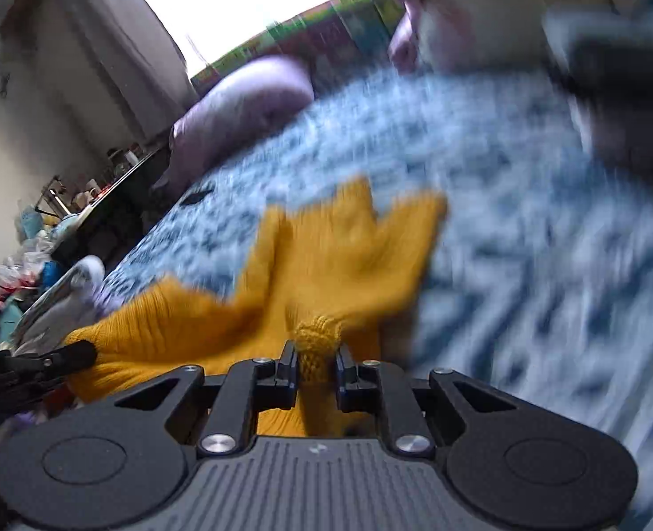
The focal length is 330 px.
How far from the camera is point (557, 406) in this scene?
15.0 centimetres

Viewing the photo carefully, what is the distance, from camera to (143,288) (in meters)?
0.612

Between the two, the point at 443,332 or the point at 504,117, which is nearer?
the point at 443,332

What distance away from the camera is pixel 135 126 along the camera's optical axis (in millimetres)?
1623

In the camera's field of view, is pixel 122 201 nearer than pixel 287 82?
No

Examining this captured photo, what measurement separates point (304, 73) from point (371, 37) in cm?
40.1

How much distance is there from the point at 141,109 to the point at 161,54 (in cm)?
35.9

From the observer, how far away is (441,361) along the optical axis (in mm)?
218

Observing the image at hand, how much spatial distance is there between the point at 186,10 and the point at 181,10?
0.119 feet

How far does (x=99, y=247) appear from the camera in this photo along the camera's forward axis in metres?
1.777

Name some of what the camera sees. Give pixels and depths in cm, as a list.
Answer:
- purple pillow [240, 107]: 109.2 cm

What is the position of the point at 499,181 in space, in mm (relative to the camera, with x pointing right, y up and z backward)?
(197, 96, -333)

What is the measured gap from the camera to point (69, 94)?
4.985 feet

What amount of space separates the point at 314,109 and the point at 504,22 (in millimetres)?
770

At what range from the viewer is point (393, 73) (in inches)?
42.59

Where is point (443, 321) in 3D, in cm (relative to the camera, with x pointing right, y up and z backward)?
(9.1, -4.3, -24.1)

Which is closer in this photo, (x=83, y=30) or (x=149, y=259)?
(x=149, y=259)

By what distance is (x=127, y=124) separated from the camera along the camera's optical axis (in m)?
1.611
